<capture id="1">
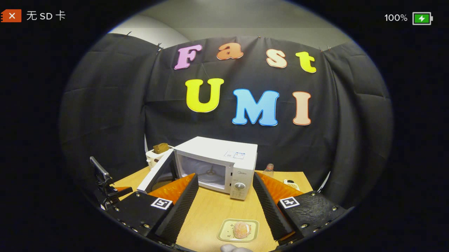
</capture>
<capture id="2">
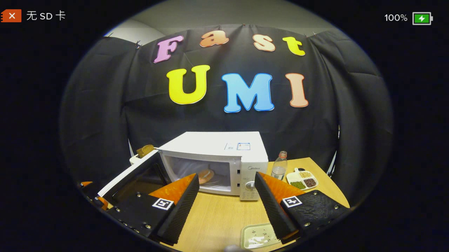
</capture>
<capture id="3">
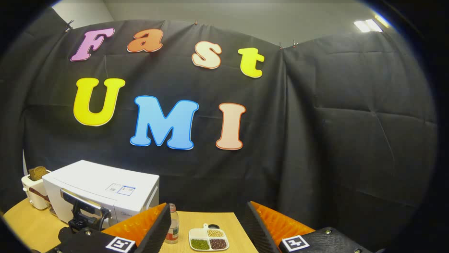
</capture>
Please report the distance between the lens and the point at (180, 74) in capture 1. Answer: About 86.0 centimeters.
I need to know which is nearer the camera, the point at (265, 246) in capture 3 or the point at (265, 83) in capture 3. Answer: The point at (265, 246) in capture 3.
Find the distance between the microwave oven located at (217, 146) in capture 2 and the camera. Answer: About 40.3 centimeters.
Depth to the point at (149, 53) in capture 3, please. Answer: About 73.2 centimeters.
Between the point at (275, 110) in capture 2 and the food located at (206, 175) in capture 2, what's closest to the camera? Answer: The food located at (206, 175) in capture 2.
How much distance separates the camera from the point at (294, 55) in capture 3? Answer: About 91.4 centimeters.
